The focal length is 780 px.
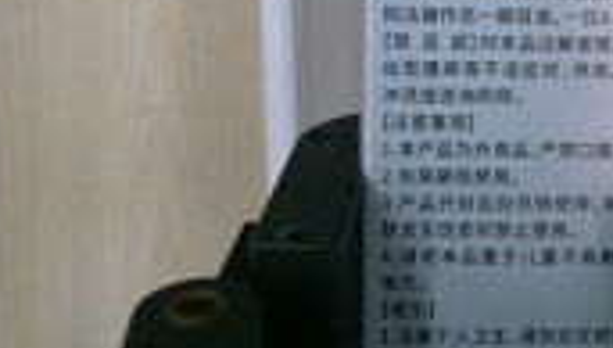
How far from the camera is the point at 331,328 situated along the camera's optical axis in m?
0.076

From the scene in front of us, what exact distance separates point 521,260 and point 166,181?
238mm

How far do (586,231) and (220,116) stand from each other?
0.233 meters

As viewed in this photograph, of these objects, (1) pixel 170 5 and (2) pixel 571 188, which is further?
(1) pixel 170 5

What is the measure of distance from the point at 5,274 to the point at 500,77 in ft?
0.899

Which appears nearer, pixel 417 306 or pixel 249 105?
pixel 417 306

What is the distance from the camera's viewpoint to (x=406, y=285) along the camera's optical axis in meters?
0.086

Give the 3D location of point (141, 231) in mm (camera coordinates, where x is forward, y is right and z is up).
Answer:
(311, -61, -21)

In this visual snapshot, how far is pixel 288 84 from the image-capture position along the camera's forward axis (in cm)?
17.0

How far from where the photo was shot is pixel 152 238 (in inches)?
12.24

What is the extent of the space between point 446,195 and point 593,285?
1.9 centimetres

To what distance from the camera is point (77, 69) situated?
314 millimetres

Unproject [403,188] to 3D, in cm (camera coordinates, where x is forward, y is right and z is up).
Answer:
(8.6, 1.1, -0.2)

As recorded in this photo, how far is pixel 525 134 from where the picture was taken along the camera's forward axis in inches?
3.32

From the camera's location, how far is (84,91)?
31.4cm

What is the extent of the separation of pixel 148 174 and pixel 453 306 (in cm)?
23.8

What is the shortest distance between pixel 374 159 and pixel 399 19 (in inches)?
0.62

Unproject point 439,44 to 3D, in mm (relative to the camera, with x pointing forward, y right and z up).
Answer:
(85, 15, 14)

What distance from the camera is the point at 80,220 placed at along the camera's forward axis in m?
0.315

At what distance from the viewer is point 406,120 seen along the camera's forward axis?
0.086 m

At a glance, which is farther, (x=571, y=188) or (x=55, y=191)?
(x=55, y=191)
